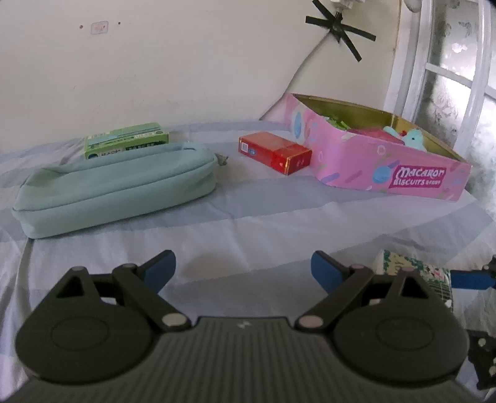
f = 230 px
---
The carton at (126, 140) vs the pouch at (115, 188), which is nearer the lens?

The pouch.

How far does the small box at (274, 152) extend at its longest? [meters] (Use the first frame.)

About 0.100 meters.

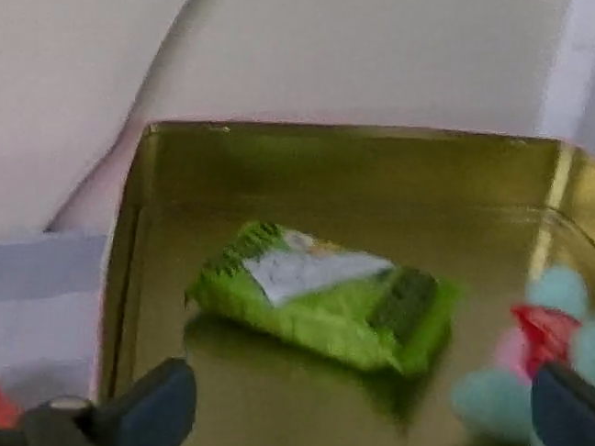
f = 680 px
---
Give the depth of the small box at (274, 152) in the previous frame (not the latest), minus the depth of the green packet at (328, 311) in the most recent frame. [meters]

-0.050 meters.

